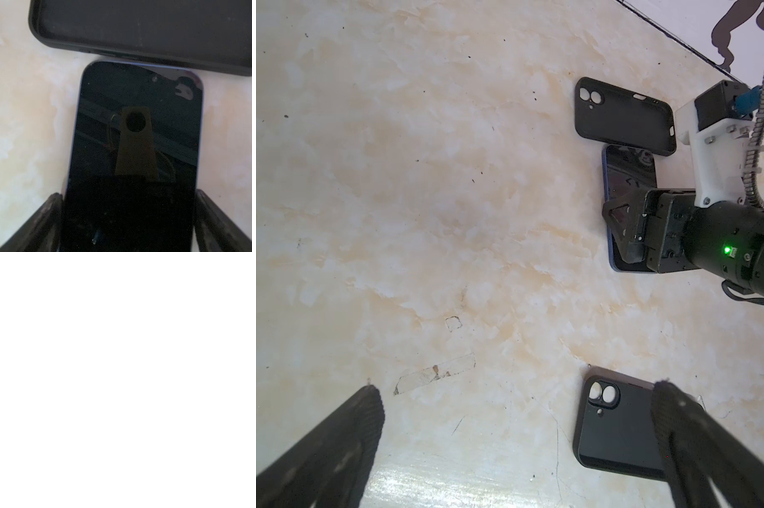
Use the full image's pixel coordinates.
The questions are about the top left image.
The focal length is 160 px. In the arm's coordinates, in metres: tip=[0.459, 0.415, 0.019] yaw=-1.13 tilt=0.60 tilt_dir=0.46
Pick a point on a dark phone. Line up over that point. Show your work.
Dark phone: at (135, 144)
Going straight down, the gripper lands at: (125, 200)
Offset right in the picture: about 0.006 m
Offset up in the picture: about 0.031 m
Picture right, in the arm's axes = (cos(yaw), sin(yaw)) = (cos(-1.13), sin(-1.13)) = (0.427, -0.904)
Picture up, in the arm's axes = (-sin(yaw), cos(yaw)) = (0.904, 0.427)
Move = offset right * picture right + offset up * picture up = 0.006 * (0.427, -0.904) + 0.031 * (0.904, 0.427) = (0.031, 0.008) m
Goal = tip + move = (0.459, 0.415) + (0.031, 0.008) = (0.490, 0.423) m
Length of the move = sqrt(0.031^2 + 0.008^2) = 0.032 m
Lined up to begin with (within 0.02 m)? 0.032 >= 0.02, so no
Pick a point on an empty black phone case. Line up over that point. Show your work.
Empty black phone case: at (152, 18)
Going straight down, the gripper lands at: (125, 200)
Offset right in the picture: about 0.018 m
Offset up in the picture: about 0.104 m
Picture right, in the arm's axes = (cos(yaw), sin(yaw)) = (cos(-1.13), sin(-1.13)) = (0.427, -0.904)
Picture up, in the arm's axes = (-sin(yaw), cos(yaw)) = (0.904, 0.427)
Move = offset right * picture right + offset up * picture up = 0.018 * (0.427, -0.904) + 0.104 * (0.904, 0.427) = (0.102, 0.028) m
Goal = tip + move = (0.459, 0.415) + (0.102, 0.028) = (0.561, 0.443) m
Length of the move = sqrt(0.102^2 + 0.028^2) = 0.106 m
Lined up to begin with (within 0.02 m)? 0.106 >= 0.02, so no
